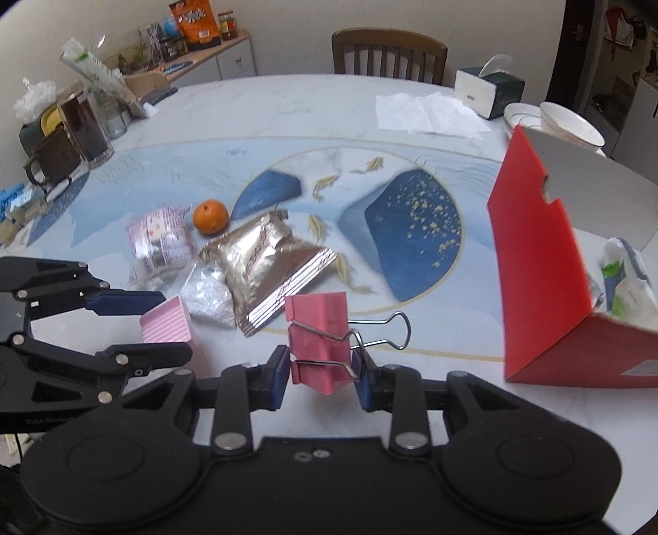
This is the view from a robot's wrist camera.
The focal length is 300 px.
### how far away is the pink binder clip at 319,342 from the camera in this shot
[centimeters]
roughly 14.0 cm

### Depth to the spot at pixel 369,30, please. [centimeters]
roughly 87.6 cm

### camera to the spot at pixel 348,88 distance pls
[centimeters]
roughly 52.0 cm

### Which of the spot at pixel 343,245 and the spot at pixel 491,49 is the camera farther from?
the spot at pixel 491,49

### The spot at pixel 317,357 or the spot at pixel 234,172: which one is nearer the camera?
the spot at pixel 317,357

